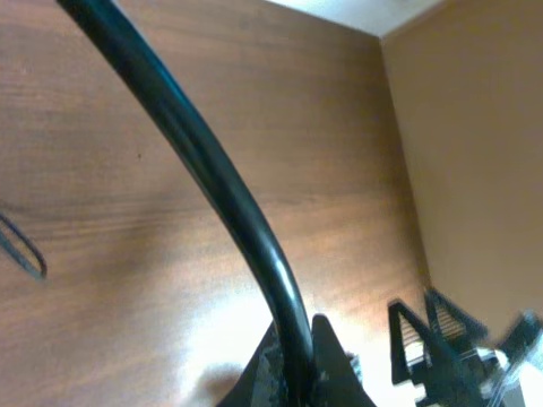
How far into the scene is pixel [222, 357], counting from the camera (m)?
0.567

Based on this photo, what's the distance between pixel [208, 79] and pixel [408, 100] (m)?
0.572

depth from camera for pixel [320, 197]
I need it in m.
0.752

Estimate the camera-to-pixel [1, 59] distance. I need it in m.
0.467

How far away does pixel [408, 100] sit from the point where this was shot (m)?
0.950

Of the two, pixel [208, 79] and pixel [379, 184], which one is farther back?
pixel [379, 184]

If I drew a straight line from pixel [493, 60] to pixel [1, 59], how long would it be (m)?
0.892

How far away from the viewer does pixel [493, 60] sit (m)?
0.780

